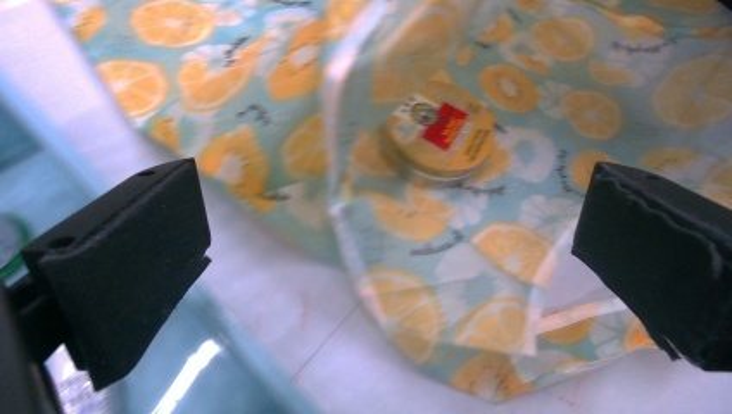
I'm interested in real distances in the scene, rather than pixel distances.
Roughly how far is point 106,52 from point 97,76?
1.6 cm

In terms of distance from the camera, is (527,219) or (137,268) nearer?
(137,268)

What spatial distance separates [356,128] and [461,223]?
0.345ft

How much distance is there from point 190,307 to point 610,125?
31.0 centimetres

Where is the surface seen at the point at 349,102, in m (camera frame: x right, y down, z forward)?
(-0.006, -0.041, 0.146)

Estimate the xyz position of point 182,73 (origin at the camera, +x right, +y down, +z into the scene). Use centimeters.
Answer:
(-11.8, -8.6, 24.0)

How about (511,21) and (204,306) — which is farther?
(511,21)

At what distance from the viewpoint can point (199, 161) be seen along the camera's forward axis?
188 mm

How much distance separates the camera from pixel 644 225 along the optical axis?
6.9 centimetres

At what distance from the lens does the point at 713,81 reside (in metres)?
0.254

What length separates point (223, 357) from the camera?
0.576ft

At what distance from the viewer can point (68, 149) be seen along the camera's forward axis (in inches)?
8.32

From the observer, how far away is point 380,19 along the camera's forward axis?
143mm

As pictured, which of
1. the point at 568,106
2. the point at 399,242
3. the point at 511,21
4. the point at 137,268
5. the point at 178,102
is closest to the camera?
the point at 137,268

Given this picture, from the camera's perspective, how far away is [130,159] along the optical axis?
0.700 feet

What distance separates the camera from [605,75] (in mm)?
301

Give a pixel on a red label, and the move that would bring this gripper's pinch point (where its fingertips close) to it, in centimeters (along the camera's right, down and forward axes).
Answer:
[444, 130], offset (4.3, -4.2, 12.1)

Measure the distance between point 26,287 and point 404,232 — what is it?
0.144m
